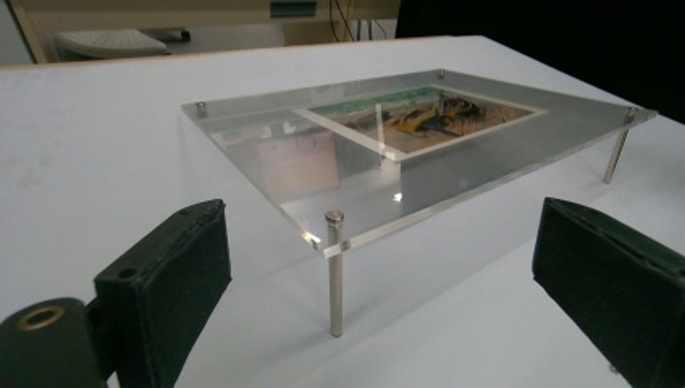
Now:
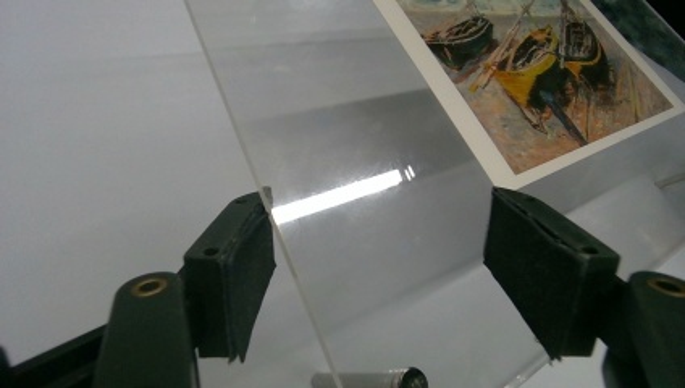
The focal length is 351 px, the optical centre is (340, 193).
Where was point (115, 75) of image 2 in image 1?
[171, 124]
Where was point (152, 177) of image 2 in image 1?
[203, 178]
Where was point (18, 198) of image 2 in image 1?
[122, 193]
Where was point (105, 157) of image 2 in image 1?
[171, 169]
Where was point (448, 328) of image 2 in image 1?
[414, 252]
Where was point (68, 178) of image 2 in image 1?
[150, 181]
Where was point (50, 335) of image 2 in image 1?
hidden
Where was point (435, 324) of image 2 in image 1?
[405, 250]
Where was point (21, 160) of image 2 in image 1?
[121, 174]
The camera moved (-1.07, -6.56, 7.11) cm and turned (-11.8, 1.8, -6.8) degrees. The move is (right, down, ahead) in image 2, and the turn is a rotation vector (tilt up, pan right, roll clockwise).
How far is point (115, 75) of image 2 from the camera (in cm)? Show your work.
Same point in image 1: (171, 124)
Lens distortion: small
With the camera's turn undone = (171, 124) rotated by (11.8, -1.8, 6.8) degrees = (159, 20)
Parallax in y = 20 - 75 = -55 px
Pixels from centre = 20 - 193 = -173 px
Depth = (focal length · move down - pixels from centre · move ahead) / parallax = (351 · (-6.56) - (-173) · 7.11) / (-55) = (-2302.56 - (-1230.03)) / (-55) = -1072.53 / (-55) = 19.5 cm
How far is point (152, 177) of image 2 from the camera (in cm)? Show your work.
Same point in image 1: (203, 178)
Lens distortion: small
With the camera's turn undone = (203, 178) rotated by (11.8, -1.8, 6.8) degrees = (192, 85)
Parallax in y = 85 - 177 = -92 px
Pixels from centre = 85 - 193 = -108 px
Depth = (focal length · move down - pixels from centre · move ahead) / parallax = (351 · (-6.56) - (-108) · 7.11) / (-92) = (-2302.56 - (-767.88)) / (-92) = -1534.68 / (-92) = 16.7 cm
